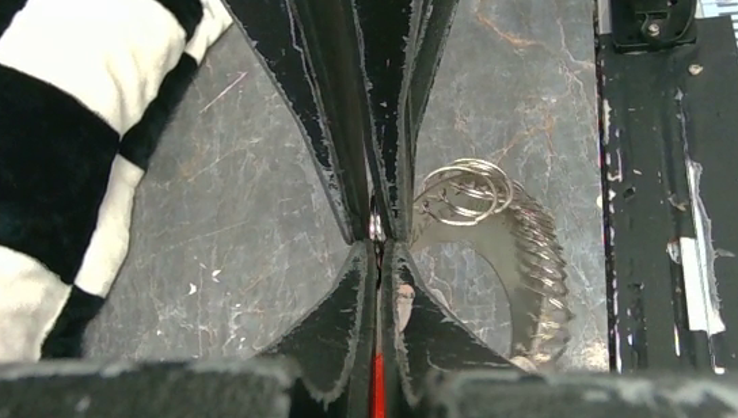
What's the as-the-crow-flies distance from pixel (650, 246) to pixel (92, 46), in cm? 52 centimetres
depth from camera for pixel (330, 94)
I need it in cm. 12 centimetres
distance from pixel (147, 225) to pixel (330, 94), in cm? 51 centimetres
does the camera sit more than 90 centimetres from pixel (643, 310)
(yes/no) No
